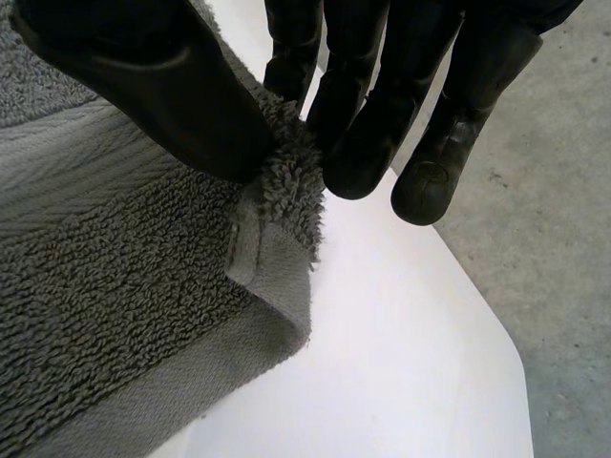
Let me know the depth of pixel (571, 375). Measure in centimeters. Leave out the unit. 53
Pixel (434, 376) and pixel (601, 342): which one is nearer to the camera? pixel (434, 376)
Depth check: which is nearer the camera, pixel (353, 302) or pixel (600, 246)? pixel (353, 302)
